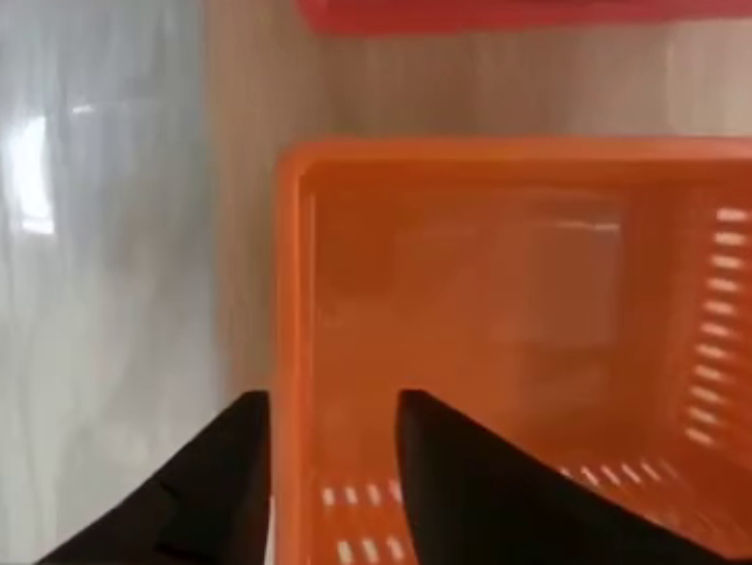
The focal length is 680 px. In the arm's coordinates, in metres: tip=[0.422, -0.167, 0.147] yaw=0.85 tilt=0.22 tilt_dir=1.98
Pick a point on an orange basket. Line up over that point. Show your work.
Orange basket: pixel (571, 359)
Where the gripper would land: (280, 304)
Gap right in the picture ≈ 0.100 m
Gap up in the picture ≈ -0.017 m
Picture right, in the arm's axes = (cos(yaw), sin(yaw)) = (cos(0.85), sin(0.85)) = (0.660, 0.751)
Picture up, in the arm's axes = (-sin(yaw), cos(yaw)) = (-0.751, 0.660)
Move = gap right × picture right + gap up × picture up = 0.100 × (0.660, 0.751) + (-0.017) × (-0.751, 0.660) = (0.079, 0.064) m
Target = tip + move = (0.422, -0.167) + (0.079, 0.064) = (0.501, -0.103) m
Length of the move = √(0.079² + 0.064²) = 0.102 m
Lined up already (within 0.02 m)? 0.102 ≥ 0.02, so no
